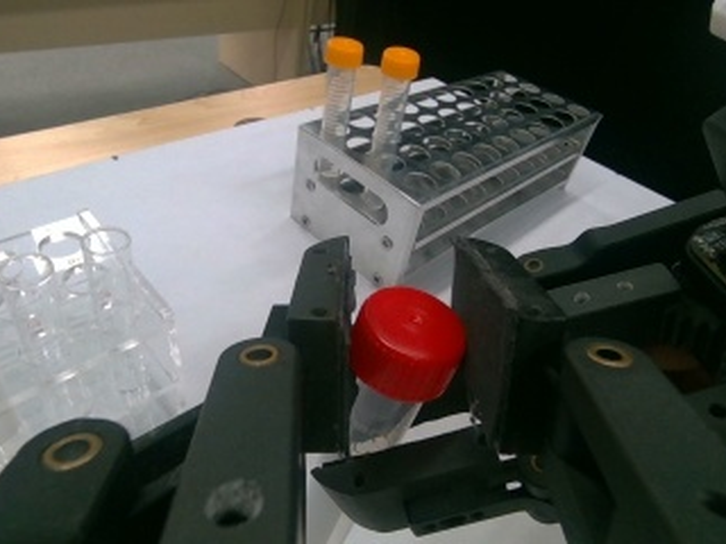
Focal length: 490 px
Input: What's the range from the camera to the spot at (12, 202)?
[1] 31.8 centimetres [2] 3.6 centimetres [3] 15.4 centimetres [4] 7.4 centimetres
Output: 1
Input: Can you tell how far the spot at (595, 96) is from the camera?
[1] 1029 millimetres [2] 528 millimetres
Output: 1
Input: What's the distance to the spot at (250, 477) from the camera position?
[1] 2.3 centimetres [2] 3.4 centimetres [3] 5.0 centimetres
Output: 3
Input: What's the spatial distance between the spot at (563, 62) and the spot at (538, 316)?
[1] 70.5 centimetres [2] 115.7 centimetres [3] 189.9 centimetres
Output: 2
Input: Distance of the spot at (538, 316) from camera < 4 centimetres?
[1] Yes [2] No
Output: 2
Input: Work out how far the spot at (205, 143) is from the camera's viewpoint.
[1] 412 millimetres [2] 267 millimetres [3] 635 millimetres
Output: 1
